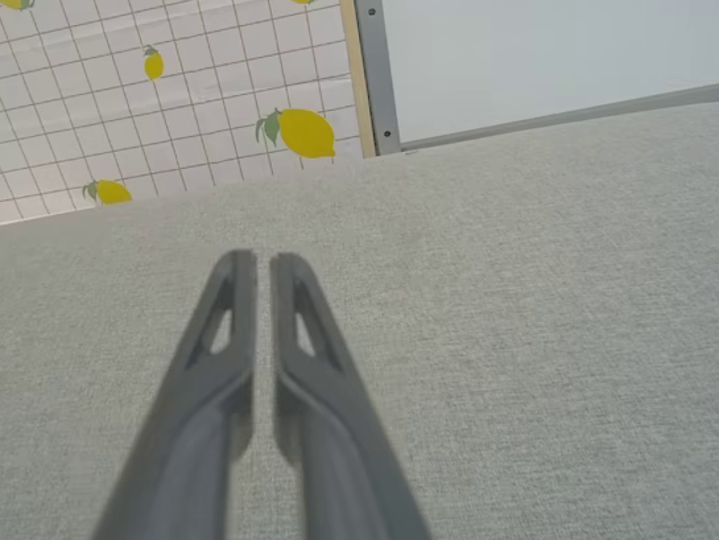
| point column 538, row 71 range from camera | 44.7 inches |
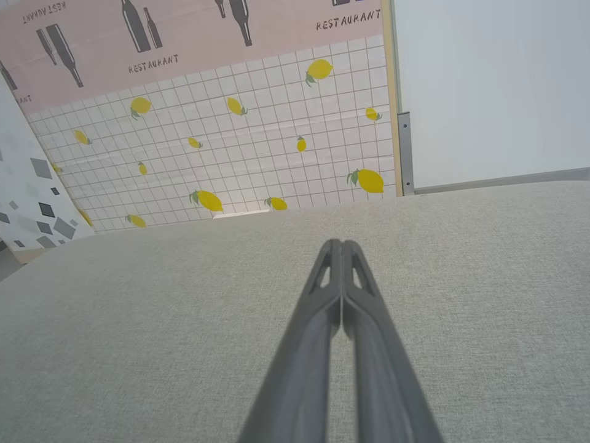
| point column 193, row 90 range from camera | 37.9 inches |
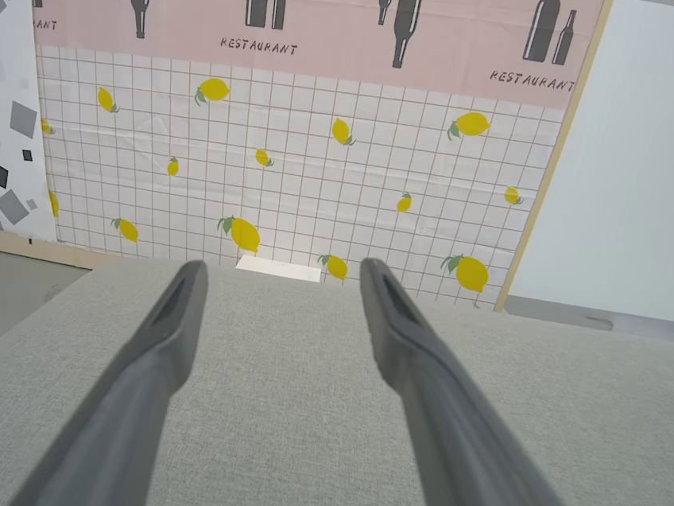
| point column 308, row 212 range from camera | 39.0 inches |
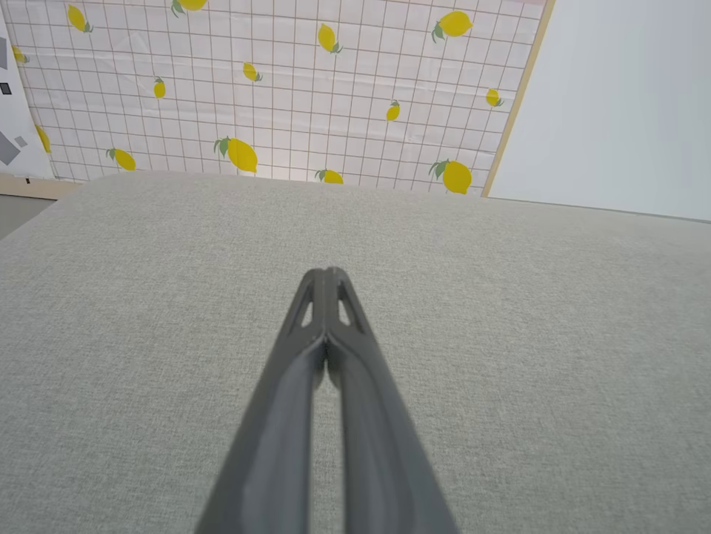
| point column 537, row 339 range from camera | 11.4 inches |
